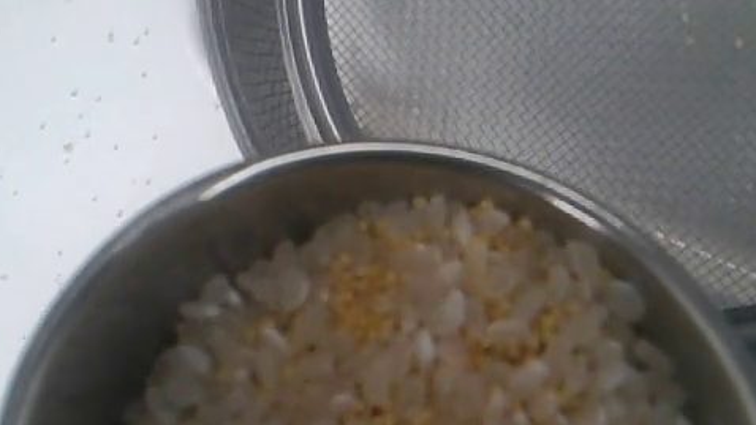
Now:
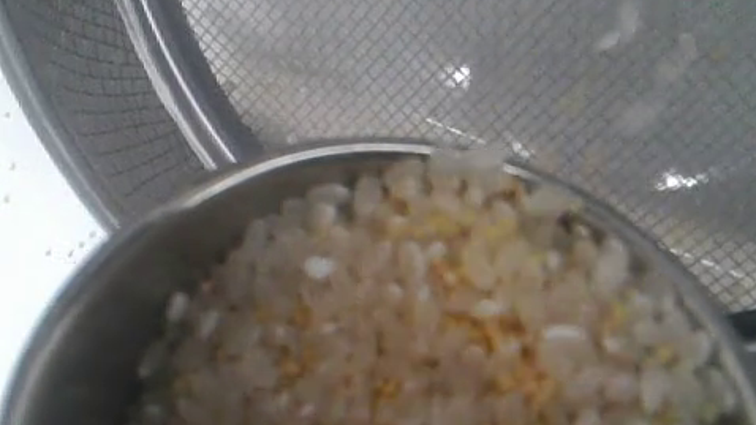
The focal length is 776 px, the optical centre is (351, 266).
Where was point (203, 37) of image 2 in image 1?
[339, 70]
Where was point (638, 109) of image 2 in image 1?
[685, 141]
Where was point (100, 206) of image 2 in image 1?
[259, 151]
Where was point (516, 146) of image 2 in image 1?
[583, 168]
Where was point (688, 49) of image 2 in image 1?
[727, 94]
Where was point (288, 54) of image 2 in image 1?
[405, 88]
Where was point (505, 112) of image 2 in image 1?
[576, 141]
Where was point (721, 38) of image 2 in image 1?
[754, 86]
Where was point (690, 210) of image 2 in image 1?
[725, 226]
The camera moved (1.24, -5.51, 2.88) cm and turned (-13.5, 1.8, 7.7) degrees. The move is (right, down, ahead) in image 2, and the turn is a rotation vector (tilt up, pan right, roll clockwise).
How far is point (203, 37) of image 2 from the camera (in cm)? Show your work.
Match in image 1: (339, 70)
Lens distortion: small
Without the rotation = (339, 70) rotated by (13.5, -1.8, -7.7) degrees = (270, -135)
Disparity in y = -135 - 37 = -172 px
Pixels from centre = -135 - 266 = -401 px
Depth = (focal length × move down - pixels from centre × move ahead) / disparity = (776 × (-5.51) - (-401) × 2.88) / (-172) = (-4275.76 - (-1154.88)) / (-172) = -3120.88 / (-172) = 18.1 cm
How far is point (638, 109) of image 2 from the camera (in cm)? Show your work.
Match in image 1: (685, 141)
Lens distortion: small
Without the rotation = (685, 141) rotated by (13.5, -1.8, -7.7) degrees = (647, -101)
Disparity in y = -101 - 109 = -210 px
Pixels from centre = -101 - 266 = -367 px
Depth = (focal length × move down - pixels from centre × move ahead) / disparity = (776 × (-5.51) - (-367) × 2.88) / (-210) = (-4275.76 - (-1056.96)) / (-210) = -3218.8 / (-210) = 15.3 cm
